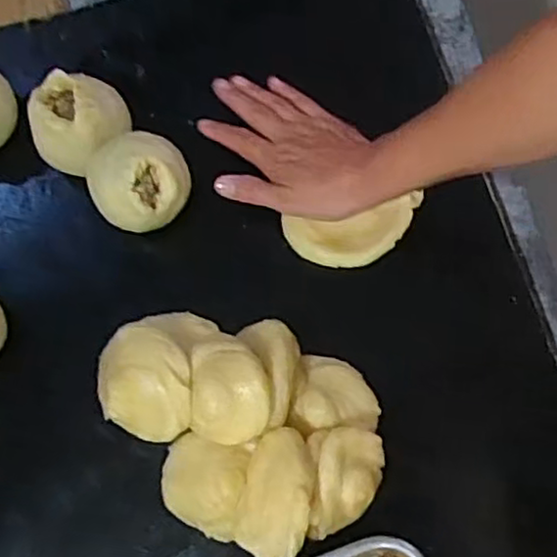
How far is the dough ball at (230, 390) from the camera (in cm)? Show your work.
Opposite edges: (228, 335), (229, 446)
Physical size ≈ 8.1 cm
Apparent size = √((229 − 228)² + (446 − 335)²) = 111 px
Focal length ≈ 690 px
Depth = focal length × physical size / apparent size = 690 × 8.1 / 111 = 50.4 cm
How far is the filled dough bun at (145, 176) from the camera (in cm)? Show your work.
Opposite edges: (86, 182), (191, 182)
Physical size ≈ 8.4 cm
Apparent size = 191 − 86 = 105 px
Depth = focal length × physical size / apparent size = 690 × 8.4 / 105 = 55.2 cm
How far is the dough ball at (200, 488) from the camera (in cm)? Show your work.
Opposite edges: (240, 446), (218, 542)
Physical size ≈ 7.2 cm
Apparent size = √((240 − 218)² + (542 − 446)²) = 98 px
Depth = focal length × physical size / apparent size = 690 × 7.2 / 98 = 50.7 cm
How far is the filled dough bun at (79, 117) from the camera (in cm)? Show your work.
Opposite edges: (41, 159), (113, 88)
Physical size ≈ 8.2 cm
Apparent size = √((113 − 41)² + (159 − 88)²) = 101 px
Depth = focal length × physical size / apparent size = 690 × 8.2 / 101 = 56.0 cm
